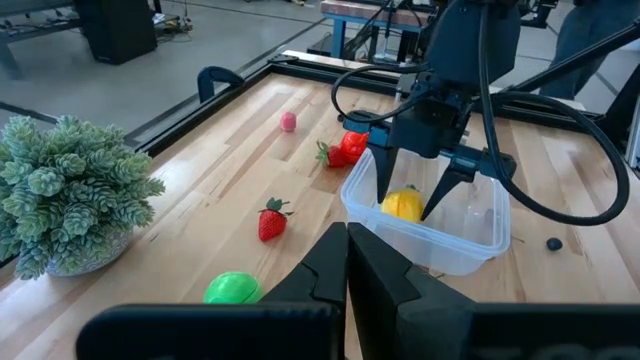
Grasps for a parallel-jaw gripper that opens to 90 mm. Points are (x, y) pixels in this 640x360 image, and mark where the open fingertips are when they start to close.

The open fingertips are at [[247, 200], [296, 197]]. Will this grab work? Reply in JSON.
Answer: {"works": false, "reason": "misses"}

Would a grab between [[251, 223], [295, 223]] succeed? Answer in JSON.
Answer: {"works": true}

